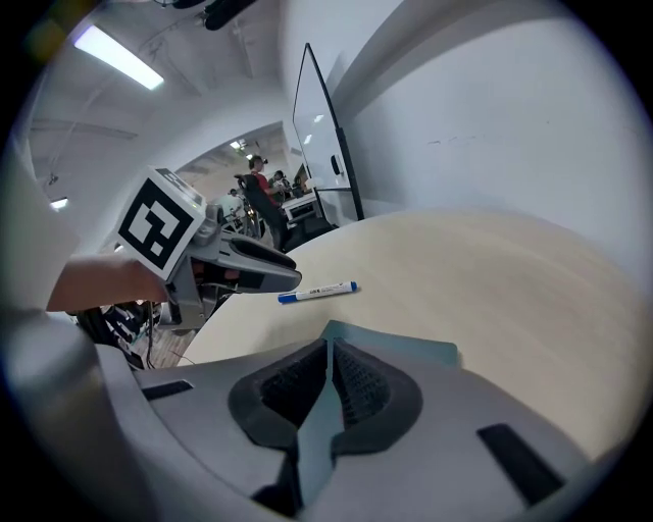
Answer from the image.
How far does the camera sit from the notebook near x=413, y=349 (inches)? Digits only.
5.4
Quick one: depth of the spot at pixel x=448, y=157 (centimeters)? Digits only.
48.6
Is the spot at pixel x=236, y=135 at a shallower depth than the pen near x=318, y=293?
nope
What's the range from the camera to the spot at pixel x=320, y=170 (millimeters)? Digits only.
1326
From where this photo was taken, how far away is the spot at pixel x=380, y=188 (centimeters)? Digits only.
111.1
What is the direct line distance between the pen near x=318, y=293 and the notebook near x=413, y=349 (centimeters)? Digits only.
16.8
